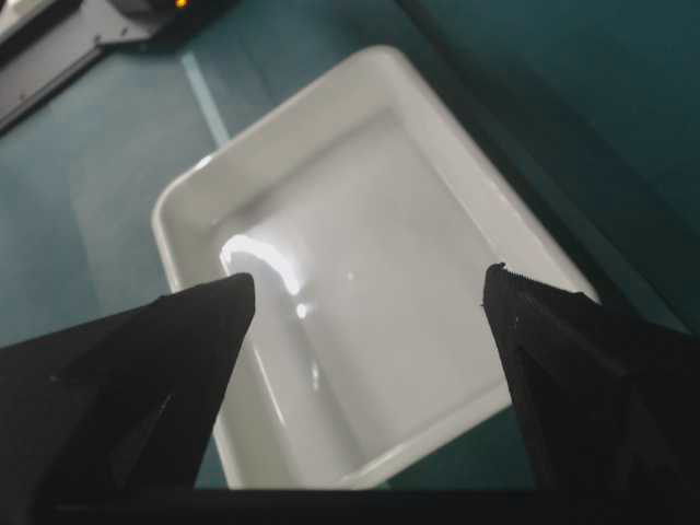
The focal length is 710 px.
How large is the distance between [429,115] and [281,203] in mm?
128

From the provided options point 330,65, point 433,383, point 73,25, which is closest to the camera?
point 433,383

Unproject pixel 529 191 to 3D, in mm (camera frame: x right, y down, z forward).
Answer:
(112, -49, 433)

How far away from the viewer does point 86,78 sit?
2.360ft

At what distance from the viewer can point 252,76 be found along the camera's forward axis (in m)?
0.604

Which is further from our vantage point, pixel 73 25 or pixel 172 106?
pixel 73 25

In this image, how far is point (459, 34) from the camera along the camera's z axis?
0.519 m

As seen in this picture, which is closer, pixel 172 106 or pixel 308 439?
pixel 308 439

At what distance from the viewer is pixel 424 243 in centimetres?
44.9

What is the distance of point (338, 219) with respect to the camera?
0.489 metres

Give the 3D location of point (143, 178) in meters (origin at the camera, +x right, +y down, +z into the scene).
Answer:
(-0.172, -0.080, 0.606)

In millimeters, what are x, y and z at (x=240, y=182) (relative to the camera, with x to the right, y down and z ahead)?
(-79, -68, 535)

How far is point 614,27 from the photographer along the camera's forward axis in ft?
1.512

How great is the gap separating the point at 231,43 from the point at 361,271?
0.295 meters

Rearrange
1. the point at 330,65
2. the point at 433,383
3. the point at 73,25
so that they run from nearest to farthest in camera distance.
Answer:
the point at 433,383, the point at 330,65, the point at 73,25

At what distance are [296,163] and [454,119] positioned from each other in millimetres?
137

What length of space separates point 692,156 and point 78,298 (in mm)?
454

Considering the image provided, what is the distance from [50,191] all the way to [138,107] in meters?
0.113

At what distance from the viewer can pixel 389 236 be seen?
463 millimetres

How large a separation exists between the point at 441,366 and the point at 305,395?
87 millimetres

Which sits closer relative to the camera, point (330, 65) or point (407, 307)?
point (407, 307)

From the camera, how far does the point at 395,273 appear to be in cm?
44.7

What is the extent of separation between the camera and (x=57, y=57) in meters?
0.766
